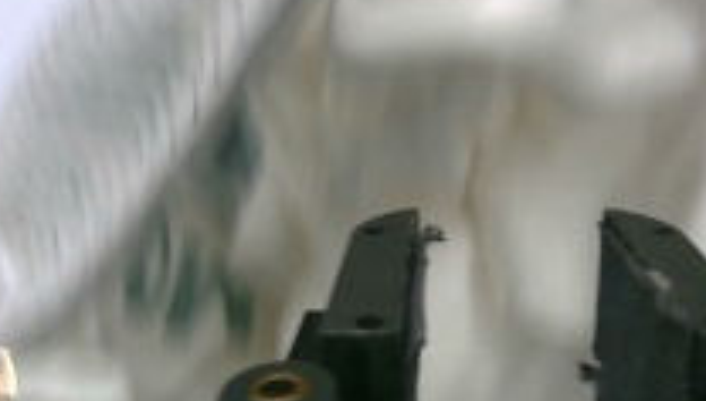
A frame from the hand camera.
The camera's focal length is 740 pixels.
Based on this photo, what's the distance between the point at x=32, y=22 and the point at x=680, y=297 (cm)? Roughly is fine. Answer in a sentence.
distance from the point at x=32, y=22 to the point at x=680, y=297 is roughly 32 cm
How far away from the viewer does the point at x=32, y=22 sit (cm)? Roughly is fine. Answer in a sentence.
In this image, the depth of the point at x=32, y=22 is roughly 33 cm.
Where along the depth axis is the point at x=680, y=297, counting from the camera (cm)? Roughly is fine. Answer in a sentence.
Looking through the camera, the point at x=680, y=297 is about 8 cm away.
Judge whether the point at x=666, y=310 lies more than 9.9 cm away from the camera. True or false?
false
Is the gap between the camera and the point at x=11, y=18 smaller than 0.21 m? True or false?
false
